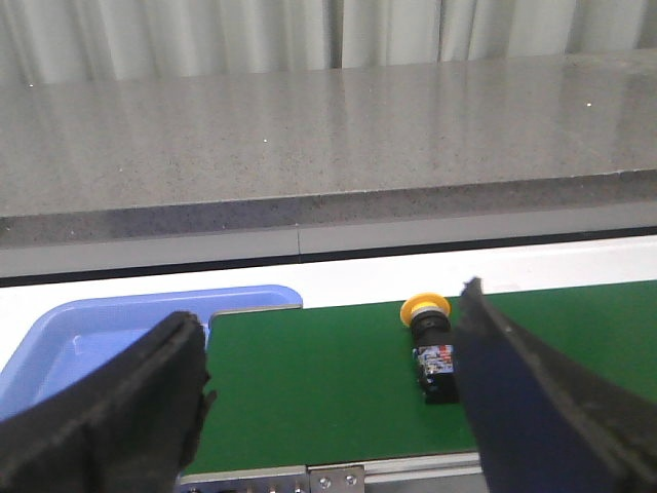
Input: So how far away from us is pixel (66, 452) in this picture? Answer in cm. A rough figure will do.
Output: 7
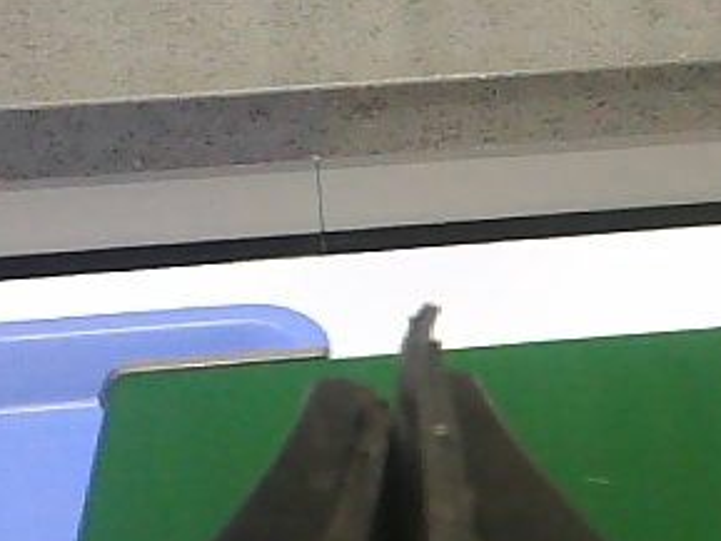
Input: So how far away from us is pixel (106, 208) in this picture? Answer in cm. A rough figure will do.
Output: 61
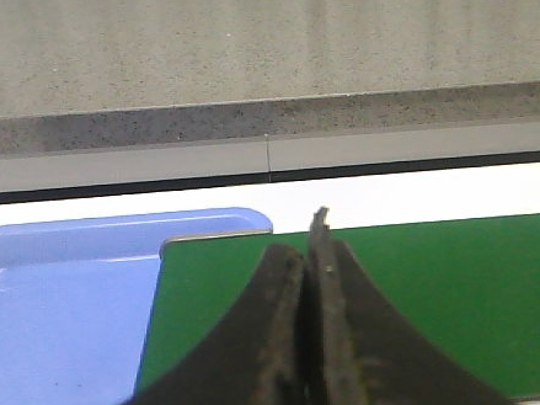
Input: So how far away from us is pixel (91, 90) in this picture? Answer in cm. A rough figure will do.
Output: 61
